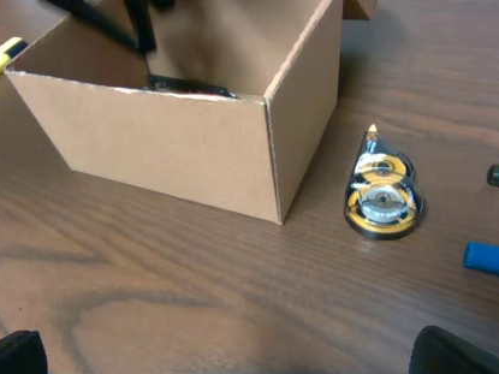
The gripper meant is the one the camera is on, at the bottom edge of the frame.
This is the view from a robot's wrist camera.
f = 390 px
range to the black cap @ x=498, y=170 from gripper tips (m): 0.235
